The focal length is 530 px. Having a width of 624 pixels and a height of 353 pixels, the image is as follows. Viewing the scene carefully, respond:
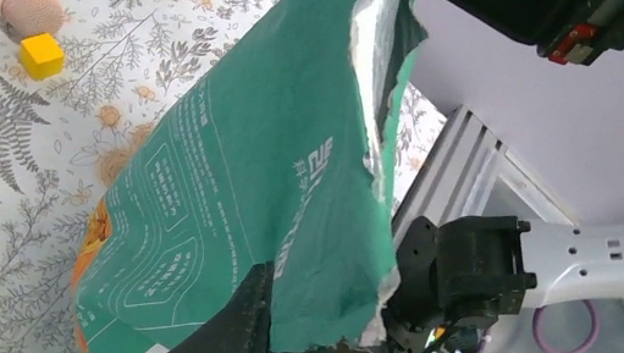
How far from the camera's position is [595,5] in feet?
0.61

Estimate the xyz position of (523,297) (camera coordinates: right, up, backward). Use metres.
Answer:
(0.166, -0.096, -0.417)

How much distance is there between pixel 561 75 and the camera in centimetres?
66.5

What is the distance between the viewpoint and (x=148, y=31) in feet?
1.73

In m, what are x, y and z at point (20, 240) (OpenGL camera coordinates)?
(-0.221, -0.048, -0.383)

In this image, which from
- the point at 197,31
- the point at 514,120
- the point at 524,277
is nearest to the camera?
the point at 524,277

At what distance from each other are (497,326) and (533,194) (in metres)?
0.23

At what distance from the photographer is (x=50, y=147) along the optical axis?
0.42 meters

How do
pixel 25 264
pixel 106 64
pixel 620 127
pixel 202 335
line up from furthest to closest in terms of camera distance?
pixel 620 127 > pixel 106 64 > pixel 25 264 > pixel 202 335

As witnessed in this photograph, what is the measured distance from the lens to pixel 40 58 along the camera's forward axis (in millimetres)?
427

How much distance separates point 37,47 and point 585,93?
609 mm

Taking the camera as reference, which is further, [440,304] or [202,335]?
[440,304]

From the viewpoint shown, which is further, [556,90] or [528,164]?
[528,164]

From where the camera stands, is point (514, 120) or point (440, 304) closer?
point (440, 304)

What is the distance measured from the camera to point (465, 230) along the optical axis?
444 millimetres

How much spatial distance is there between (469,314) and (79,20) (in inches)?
17.23

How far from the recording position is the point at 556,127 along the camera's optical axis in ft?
2.33

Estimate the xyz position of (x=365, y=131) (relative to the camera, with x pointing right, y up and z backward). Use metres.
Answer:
(0.009, 0.008, -0.096)

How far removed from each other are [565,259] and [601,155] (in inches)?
13.98

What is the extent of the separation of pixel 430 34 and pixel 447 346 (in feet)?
1.28

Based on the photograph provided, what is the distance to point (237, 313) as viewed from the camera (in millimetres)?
103

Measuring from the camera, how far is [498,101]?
2.368ft

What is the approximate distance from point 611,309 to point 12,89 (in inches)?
30.01
